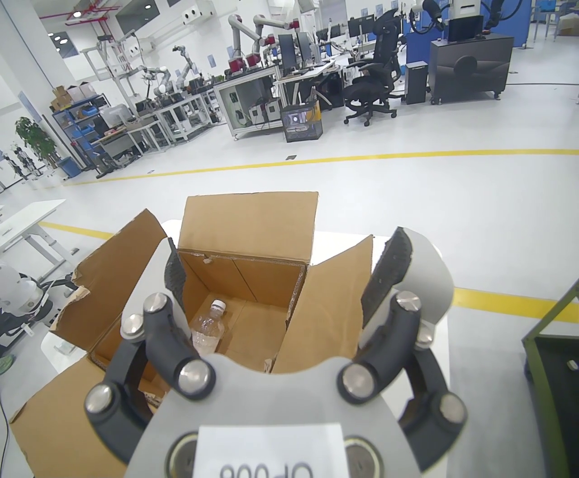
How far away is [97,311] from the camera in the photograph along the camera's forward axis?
0.342m

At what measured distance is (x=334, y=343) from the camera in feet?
0.649

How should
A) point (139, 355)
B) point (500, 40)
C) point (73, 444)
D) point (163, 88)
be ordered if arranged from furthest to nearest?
point (163, 88)
point (500, 40)
point (73, 444)
point (139, 355)

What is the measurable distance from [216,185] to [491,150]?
272.0 cm

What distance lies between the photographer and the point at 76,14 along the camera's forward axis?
479.8 cm

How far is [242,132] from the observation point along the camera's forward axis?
3.625 meters

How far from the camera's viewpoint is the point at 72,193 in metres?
4.101

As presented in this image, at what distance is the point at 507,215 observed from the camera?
1211mm

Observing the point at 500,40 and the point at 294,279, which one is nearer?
the point at 294,279

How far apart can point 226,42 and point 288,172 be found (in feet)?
16.648

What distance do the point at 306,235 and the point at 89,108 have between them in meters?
6.713

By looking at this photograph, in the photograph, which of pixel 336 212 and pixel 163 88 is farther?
pixel 163 88

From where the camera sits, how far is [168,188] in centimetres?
291.7

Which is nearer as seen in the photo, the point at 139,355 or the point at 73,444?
the point at 139,355

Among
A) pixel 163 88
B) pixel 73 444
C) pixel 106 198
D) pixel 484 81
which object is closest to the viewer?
pixel 73 444

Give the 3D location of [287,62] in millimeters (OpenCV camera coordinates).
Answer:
(57, -2146, 2668)

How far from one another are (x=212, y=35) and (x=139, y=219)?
691.4 centimetres

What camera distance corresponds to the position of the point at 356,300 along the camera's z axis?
0.674 ft

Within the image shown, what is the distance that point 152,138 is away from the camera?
14.539 feet

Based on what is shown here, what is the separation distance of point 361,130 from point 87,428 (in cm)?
311.7

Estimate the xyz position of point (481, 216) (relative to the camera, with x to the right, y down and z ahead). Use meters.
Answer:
(1.231, -0.092, 1.265)

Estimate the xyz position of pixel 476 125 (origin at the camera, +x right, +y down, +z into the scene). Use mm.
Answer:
(2019, -1110, 2100)

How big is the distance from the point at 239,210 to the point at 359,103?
3545 mm
